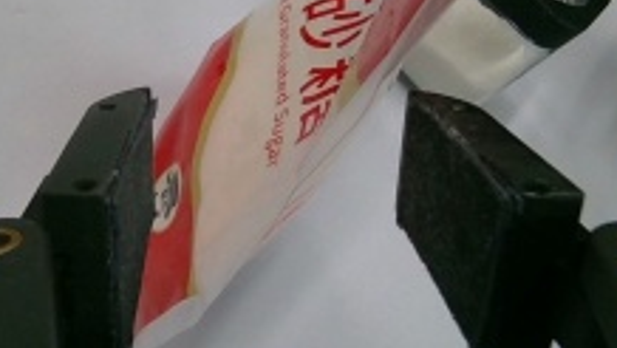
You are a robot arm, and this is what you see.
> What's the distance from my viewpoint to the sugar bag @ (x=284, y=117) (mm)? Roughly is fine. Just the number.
157
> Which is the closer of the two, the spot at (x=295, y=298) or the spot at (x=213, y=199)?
spot at (x=213, y=199)
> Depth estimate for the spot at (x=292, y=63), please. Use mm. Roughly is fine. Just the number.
163
